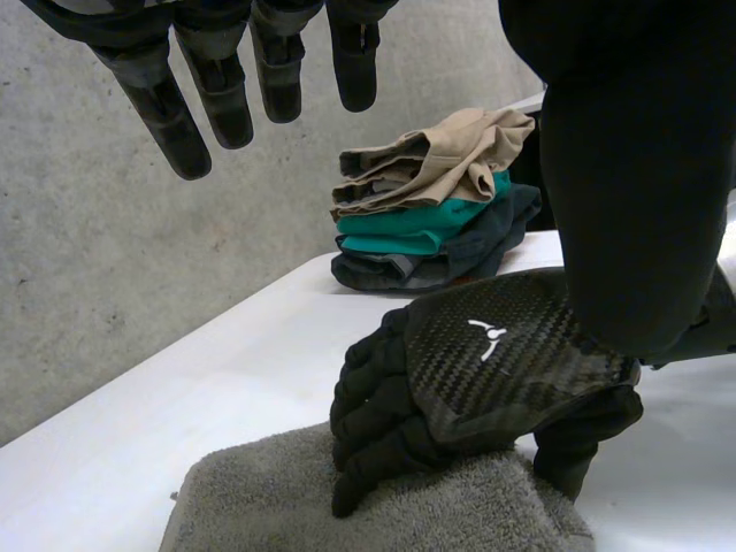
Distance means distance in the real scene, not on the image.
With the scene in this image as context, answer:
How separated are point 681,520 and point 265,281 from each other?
73.2 cm

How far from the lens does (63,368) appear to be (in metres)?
0.579

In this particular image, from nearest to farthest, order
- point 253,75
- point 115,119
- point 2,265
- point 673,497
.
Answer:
1. point 673,497
2. point 2,265
3. point 115,119
4. point 253,75

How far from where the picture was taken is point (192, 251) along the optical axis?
2.401ft

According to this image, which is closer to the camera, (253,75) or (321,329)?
(321,329)

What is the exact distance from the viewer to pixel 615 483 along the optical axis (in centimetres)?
25.4

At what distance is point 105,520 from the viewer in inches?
13.57

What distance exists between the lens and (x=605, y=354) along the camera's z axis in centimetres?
17.5

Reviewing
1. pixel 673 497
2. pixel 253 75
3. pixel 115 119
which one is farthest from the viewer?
pixel 253 75

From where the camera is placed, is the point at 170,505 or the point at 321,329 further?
the point at 321,329

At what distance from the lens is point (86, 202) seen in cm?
60.5

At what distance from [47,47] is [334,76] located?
58.8cm

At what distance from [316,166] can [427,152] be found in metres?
0.512

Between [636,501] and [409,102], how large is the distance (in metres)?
1.237

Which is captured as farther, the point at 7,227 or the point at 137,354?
the point at 137,354

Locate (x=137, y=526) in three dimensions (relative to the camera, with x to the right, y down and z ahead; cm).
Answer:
(-17.0, 18.1, 32.8)

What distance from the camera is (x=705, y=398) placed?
0.966ft

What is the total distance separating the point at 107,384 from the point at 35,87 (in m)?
0.392

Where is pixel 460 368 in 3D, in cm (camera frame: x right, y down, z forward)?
(3.7, 3.6, 18.4)

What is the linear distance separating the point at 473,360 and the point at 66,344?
591 mm

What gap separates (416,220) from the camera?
541mm

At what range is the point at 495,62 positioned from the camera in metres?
1.880

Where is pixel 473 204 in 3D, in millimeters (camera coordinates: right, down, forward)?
(123, -90, 533)
